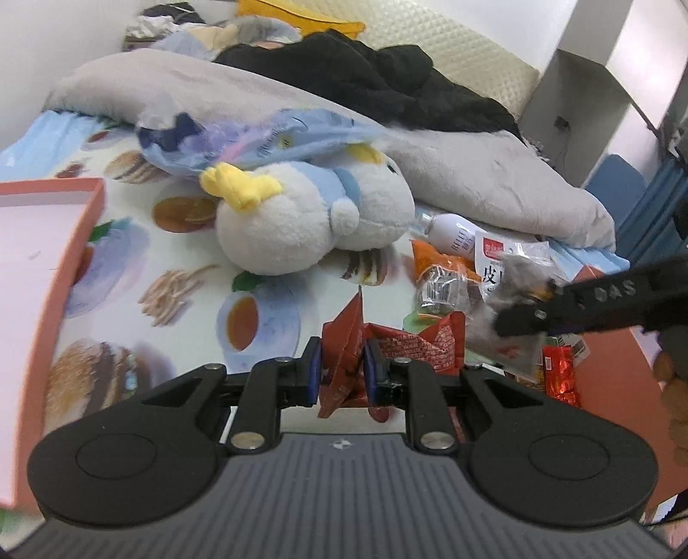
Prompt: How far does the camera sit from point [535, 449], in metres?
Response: Approximately 0.050 metres.

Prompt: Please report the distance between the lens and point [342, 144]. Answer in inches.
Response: Point [342, 144] sits about 12.1 inches away.

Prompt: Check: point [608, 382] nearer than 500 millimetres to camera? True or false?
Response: True.

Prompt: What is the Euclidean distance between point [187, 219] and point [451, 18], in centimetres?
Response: Approximately 191.1 centimetres.

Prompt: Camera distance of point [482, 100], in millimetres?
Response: Point [482, 100] sits about 732 millimetres away.

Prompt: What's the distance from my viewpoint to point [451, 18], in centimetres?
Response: Estimated at 135.5 centimetres.

